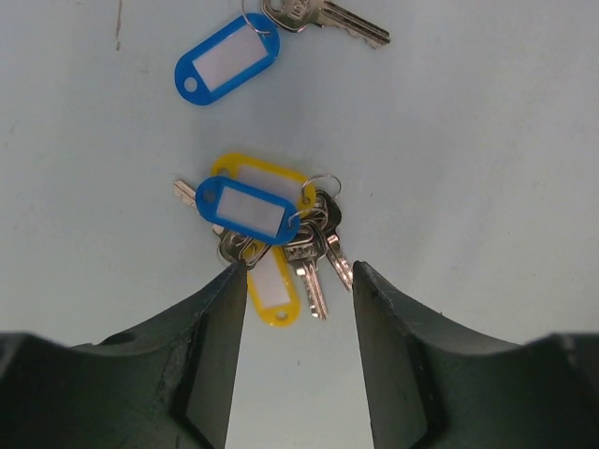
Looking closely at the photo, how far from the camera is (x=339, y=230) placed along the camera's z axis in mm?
173

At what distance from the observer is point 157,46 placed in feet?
0.505

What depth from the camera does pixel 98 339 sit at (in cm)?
19.5

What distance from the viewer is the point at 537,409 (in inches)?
1.55

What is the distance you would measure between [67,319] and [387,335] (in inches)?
7.06

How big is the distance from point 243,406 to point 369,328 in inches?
4.86

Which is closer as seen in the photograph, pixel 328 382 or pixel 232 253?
pixel 232 253

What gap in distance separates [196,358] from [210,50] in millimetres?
126

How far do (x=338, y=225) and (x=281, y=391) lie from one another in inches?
3.89

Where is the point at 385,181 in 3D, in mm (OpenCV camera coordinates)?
(37, -21, 166)

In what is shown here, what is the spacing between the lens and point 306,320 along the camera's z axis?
7.34 inches

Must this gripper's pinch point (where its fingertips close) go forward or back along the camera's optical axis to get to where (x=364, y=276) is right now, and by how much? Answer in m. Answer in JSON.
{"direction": "back", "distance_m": 0.021}

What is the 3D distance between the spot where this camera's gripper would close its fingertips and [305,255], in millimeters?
25

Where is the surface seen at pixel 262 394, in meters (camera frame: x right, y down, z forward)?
(-0.022, 0.092, 0.200)

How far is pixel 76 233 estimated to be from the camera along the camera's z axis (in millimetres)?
179

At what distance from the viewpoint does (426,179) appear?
0.165m

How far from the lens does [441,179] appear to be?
0.165 meters

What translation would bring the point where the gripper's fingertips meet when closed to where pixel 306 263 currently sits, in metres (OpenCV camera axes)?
(0.004, -0.001, 0.026)

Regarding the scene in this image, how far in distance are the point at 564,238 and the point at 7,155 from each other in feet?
0.865

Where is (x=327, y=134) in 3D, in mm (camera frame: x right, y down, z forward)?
(11, -41, 161)

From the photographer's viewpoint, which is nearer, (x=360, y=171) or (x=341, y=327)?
(x=360, y=171)

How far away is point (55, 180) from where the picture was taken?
172 mm

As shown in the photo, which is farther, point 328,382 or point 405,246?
point 328,382

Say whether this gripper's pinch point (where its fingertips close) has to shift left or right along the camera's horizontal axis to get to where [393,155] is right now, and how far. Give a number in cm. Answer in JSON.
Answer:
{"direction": "right", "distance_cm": 4.2}

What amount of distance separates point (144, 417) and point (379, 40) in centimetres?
15.2
